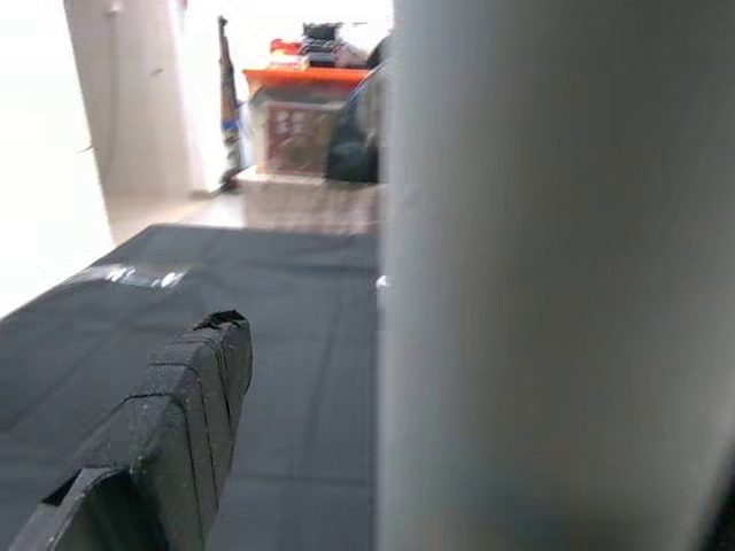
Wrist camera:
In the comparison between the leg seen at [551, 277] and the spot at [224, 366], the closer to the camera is the leg seen at [551, 277].
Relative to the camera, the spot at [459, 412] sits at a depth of 0.06 meters.
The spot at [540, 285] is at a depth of 0.05 meters.
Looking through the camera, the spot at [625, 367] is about 0.05 meters away.
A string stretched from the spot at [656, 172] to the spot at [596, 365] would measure 0.02 meters.
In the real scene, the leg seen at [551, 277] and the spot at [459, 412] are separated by 0.02 meters, point to point.
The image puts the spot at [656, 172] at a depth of 0.05 meters.
